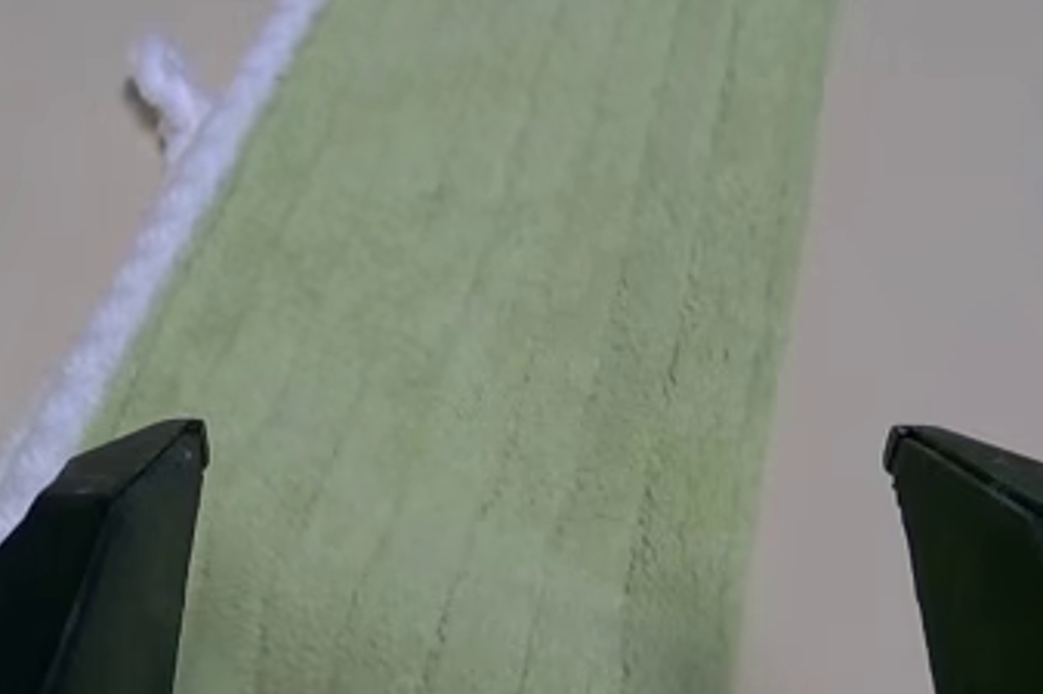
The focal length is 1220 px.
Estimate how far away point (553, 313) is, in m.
0.228
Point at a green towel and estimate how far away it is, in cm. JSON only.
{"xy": [470, 325], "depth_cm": 22.9}
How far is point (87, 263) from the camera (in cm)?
25.0
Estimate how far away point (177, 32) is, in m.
0.296
